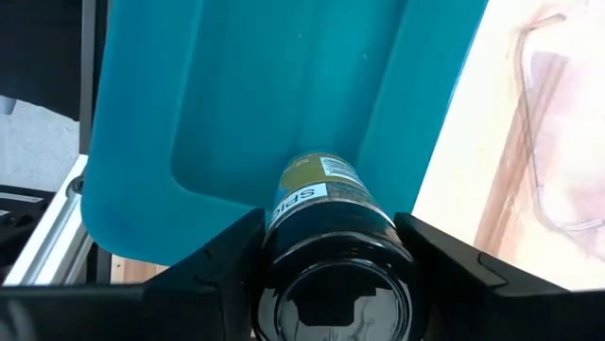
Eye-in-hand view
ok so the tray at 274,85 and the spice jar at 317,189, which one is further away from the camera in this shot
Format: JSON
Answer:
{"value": "tray"}
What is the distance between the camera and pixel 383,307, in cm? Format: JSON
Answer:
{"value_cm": 7.4}
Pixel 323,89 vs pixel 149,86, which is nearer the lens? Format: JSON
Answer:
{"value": "pixel 149,86"}
